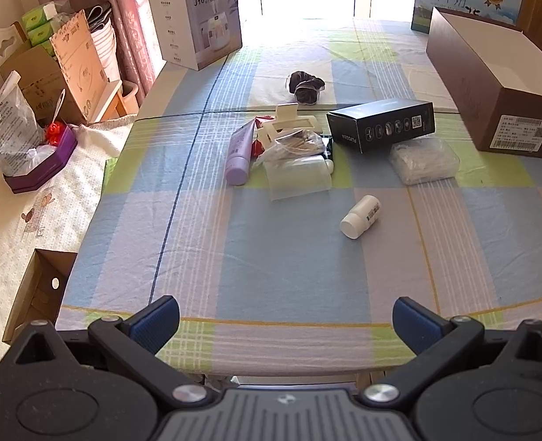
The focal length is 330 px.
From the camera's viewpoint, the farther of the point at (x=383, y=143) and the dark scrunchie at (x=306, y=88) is the dark scrunchie at (x=306, y=88).
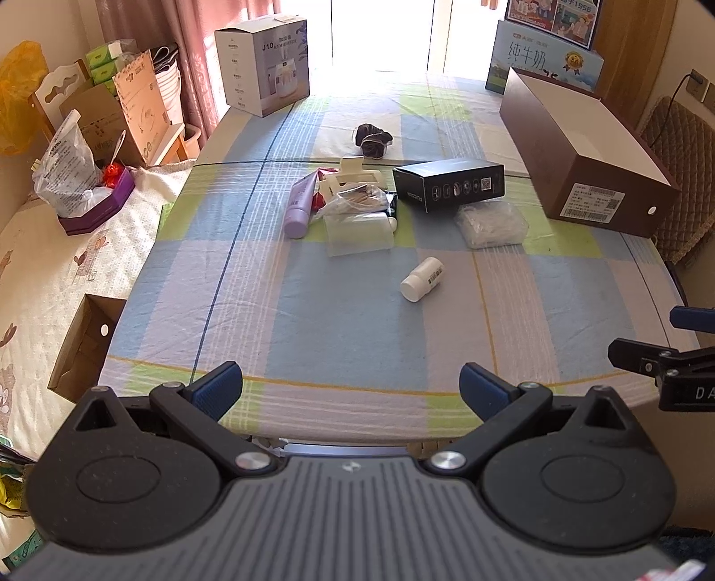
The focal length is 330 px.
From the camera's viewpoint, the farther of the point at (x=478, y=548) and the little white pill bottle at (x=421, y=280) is the little white pill bottle at (x=421, y=280).
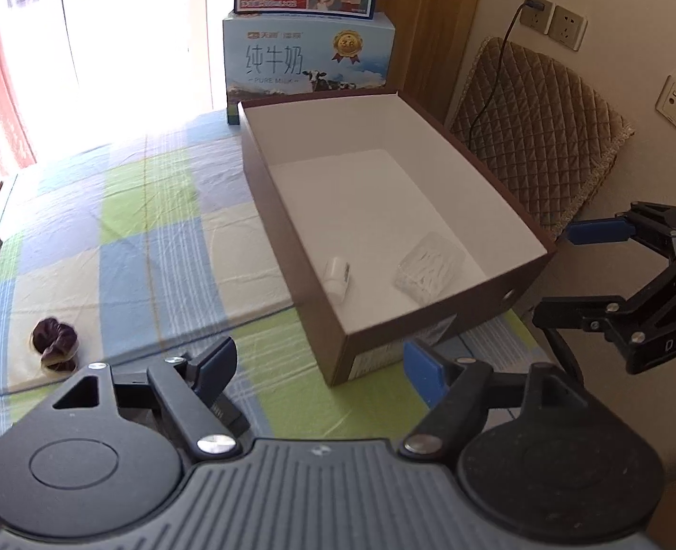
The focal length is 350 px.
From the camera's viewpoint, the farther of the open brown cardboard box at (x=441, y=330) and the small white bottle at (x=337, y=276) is the small white bottle.
